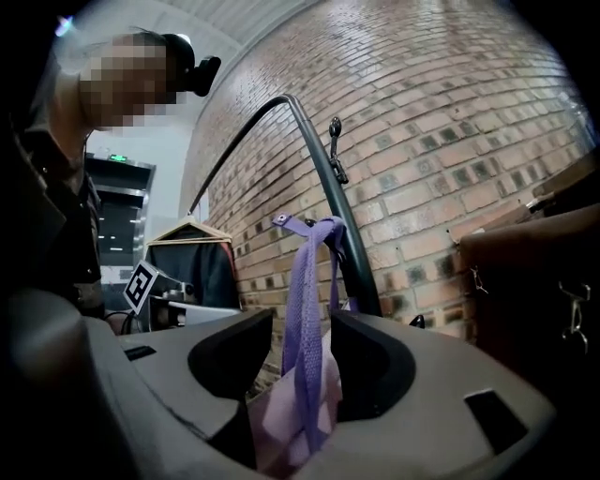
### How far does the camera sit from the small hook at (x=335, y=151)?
18.2 centimetres

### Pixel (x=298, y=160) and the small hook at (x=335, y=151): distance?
38.6 centimetres

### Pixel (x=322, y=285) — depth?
43.7 centimetres

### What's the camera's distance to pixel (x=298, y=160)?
51.7 centimetres

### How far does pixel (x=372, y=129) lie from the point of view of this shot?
35.3 centimetres

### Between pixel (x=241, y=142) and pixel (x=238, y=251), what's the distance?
74.2 centimetres

